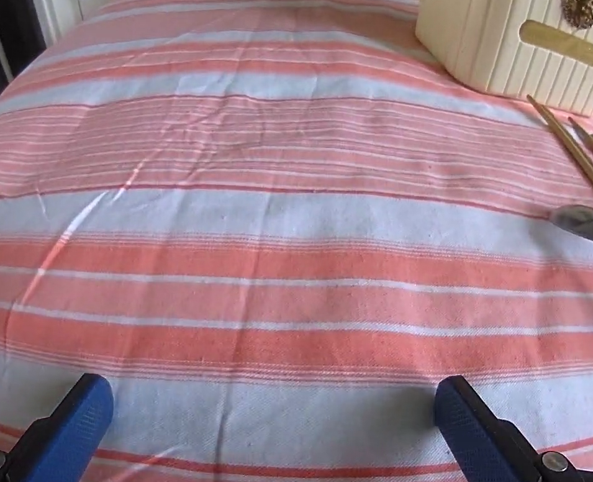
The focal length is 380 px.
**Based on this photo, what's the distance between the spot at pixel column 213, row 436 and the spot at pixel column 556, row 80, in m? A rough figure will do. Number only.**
0.32

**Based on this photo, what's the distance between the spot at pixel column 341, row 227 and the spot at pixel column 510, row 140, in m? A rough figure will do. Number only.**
0.14

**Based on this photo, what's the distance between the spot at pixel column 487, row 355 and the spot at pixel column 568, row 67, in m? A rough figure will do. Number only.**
0.25

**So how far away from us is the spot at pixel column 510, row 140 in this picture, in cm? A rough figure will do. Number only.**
20

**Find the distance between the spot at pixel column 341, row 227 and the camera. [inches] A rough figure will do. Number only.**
6

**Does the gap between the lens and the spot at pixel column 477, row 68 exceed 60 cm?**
no

